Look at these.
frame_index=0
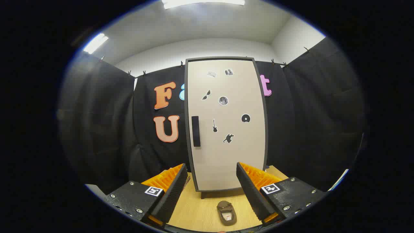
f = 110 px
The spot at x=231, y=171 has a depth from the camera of 17.5 in.
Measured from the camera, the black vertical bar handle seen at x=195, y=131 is 17.2 in away.
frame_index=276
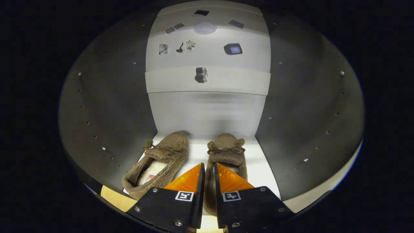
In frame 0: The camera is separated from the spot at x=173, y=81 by 43.0 in.
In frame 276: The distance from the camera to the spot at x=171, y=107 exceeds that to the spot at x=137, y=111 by 2.3 in.
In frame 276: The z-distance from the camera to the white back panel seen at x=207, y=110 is 11.3 in.
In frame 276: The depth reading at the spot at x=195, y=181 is 3.8 in.
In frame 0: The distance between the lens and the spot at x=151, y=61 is 47.5 in.
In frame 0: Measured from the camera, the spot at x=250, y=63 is 17.7 in away.
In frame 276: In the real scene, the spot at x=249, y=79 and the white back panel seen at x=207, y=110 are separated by 5.8 in, point to point.
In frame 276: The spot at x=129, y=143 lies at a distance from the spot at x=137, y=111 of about 3.8 in.
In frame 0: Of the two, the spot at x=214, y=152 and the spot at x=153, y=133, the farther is the spot at x=153, y=133.
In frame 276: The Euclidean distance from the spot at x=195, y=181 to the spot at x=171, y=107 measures 9.5 in.
